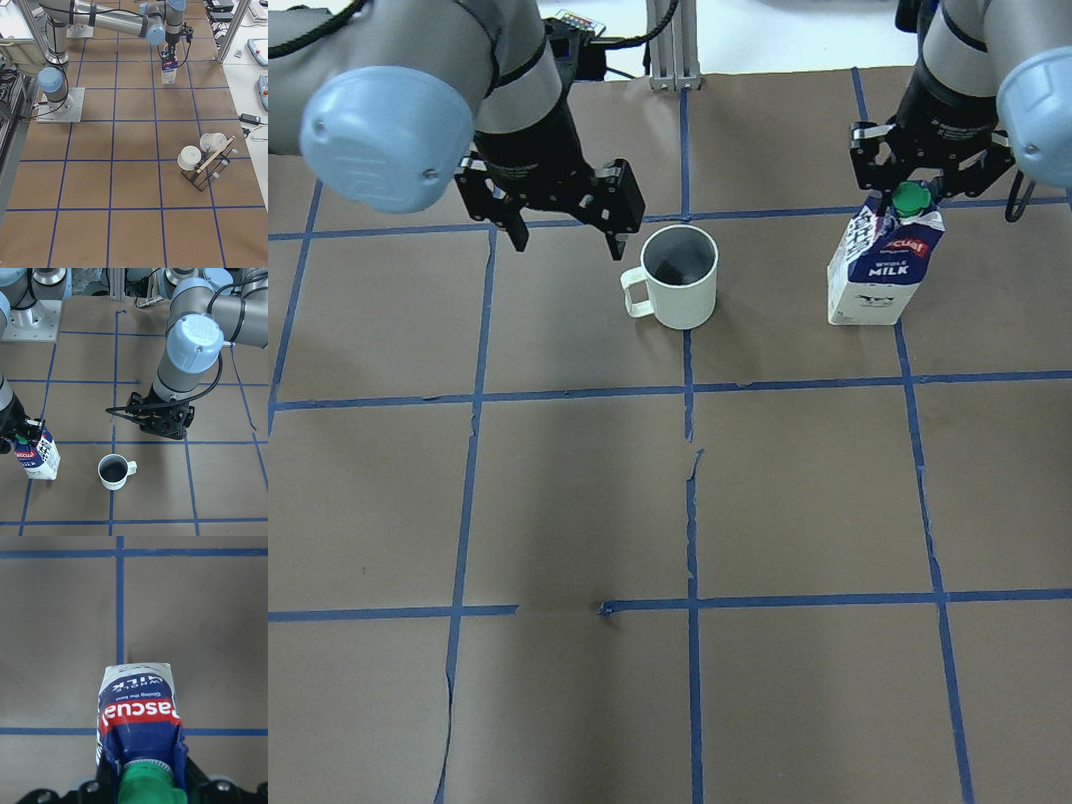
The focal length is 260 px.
1. The distance from the gripper fingertips to the green cap at (145, 781) is what?
3.4 cm
